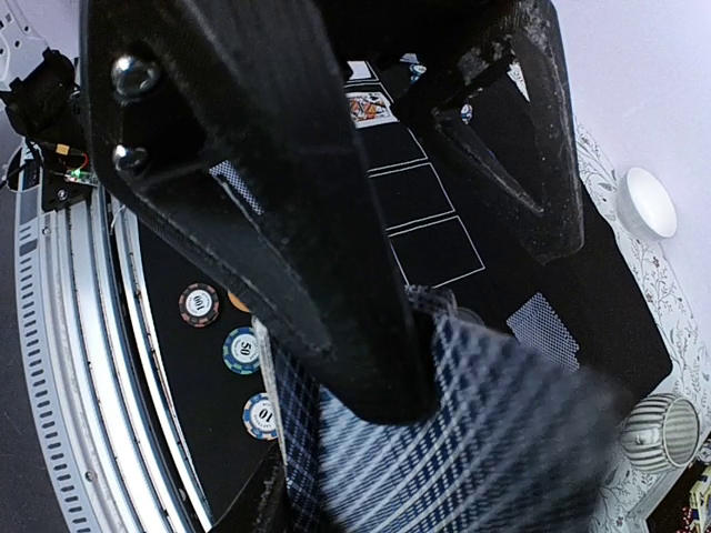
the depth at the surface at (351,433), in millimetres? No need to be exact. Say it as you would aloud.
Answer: Sixty-four millimetres
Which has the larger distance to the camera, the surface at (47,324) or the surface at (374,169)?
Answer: The surface at (374,169)
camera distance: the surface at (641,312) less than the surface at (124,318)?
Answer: No
